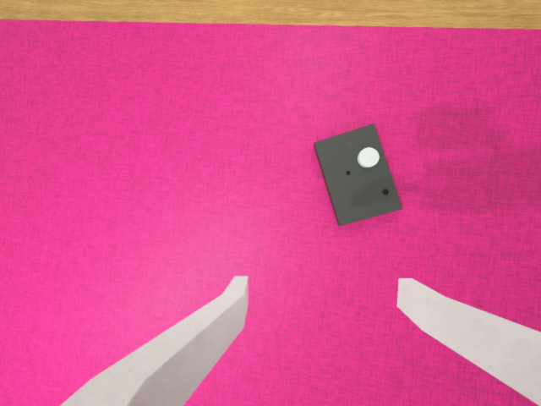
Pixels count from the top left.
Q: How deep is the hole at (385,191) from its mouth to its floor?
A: Around 7 mm.
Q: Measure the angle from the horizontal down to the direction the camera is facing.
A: Around 83°.
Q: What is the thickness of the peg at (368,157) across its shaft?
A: Around 26 mm.
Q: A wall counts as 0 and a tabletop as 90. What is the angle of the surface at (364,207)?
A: Around 90°.
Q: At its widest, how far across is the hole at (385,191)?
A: Around 8 mm.
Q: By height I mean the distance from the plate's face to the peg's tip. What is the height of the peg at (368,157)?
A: Around 7 mm.
